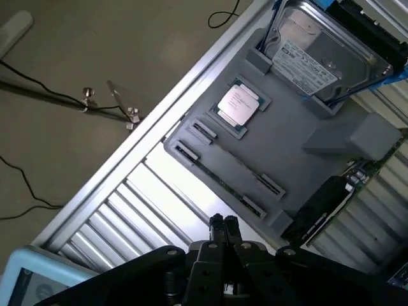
The silver processor chip seen at (x=237, y=103) has a width of 4.2 cm.
The hard drive seen at (x=317, y=59) appears at a camera distance of 22.2 cm.
From the viewpoint of this photo, the ram seen at (x=220, y=180) is 32.8 cm away.
